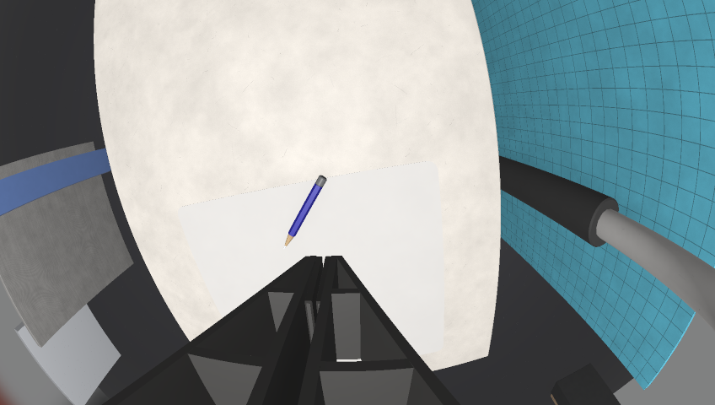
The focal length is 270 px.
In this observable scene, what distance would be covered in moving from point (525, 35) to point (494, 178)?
42.8 centimetres

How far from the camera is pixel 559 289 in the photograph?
512 mm

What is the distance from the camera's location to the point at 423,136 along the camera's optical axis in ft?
0.98

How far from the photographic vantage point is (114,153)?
0.965 ft

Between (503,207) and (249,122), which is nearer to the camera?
(249,122)

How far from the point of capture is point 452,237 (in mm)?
338

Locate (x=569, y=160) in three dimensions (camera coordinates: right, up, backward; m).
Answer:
(0.439, 0.086, -0.432)

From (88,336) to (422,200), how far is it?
2.89 meters

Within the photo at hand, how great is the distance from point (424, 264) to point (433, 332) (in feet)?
0.46

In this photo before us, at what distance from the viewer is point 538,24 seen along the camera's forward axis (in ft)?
1.27

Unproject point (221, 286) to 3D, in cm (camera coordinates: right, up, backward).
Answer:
(-20.8, -12.8, -36.1)

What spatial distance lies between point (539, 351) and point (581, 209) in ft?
6.28

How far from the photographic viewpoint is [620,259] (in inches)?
12.14

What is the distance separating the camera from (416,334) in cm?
39.0

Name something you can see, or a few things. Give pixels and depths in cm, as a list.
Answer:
- pencil (305, 208): 31.3 cm

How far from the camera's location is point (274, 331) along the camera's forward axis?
0.06 metres

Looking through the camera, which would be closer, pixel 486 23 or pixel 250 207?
pixel 250 207

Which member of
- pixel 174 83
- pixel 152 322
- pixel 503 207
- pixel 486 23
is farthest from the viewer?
pixel 152 322
